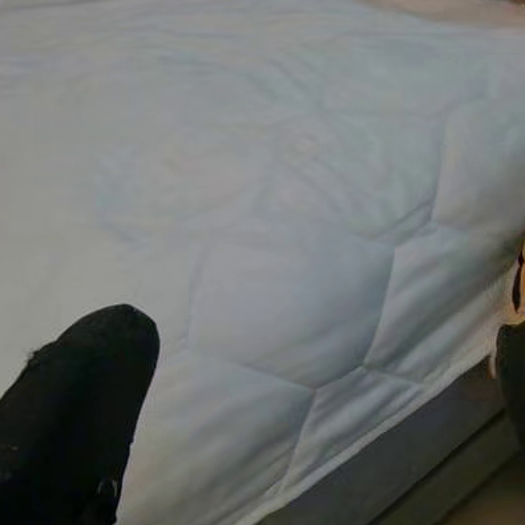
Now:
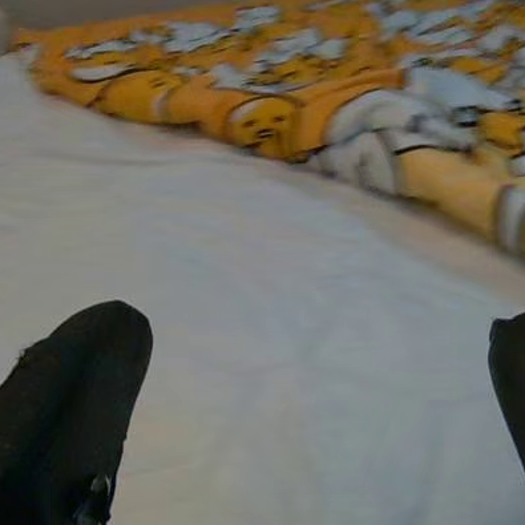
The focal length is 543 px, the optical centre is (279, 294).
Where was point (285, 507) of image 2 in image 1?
[331, 207]
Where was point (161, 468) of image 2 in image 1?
[227, 205]
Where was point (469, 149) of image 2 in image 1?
out of view
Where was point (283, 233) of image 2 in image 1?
[273, 20]
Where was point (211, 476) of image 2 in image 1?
[269, 201]
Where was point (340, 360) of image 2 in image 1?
[349, 102]
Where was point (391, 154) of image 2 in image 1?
out of view
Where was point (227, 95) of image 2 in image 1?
out of view
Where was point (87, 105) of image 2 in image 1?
out of view
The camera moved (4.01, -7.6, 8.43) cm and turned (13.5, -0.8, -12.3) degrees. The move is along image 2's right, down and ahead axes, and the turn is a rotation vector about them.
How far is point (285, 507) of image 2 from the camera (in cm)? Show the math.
Same point in image 1: (331, 207)
Lens distortion: small
With the camera's turn undone = (331, 207) rotated by (-13.5, 0.8, 12.3) degrees = (342, 349)
Parallax in y = 349 - 507 = -158 px
Pixels from centre = 349 - 294 = 55 px
Depth = (focal length · move down - pixels from centre · move ahead) / parallax = (543 · (-7.6) - 55 · 8.43) / (-158) = (-4126.8 - 463.65) / (-158) = -4590.45 / (-158) = 29.1 cm
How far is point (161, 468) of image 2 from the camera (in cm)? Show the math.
Same point in image 1: (227, 205)
Lens distortion: small
With the camera's turn undone = (227, 205) rotated by (-13.5, 0.8, 12.3) degrees = (241, 325)
Parallax in y = 325 - 468 = -143 px
Pixels from centre = 325 - 294 = 31 px
Depth = (focal length · move down - pixels from centre · move ahead) / parallax = (543 · (-7.6) - 31 · 8.43) / (-143) = (-4126.8 - 261.33) / (-143) = -4388.13 / (-143) = 30.7 cm
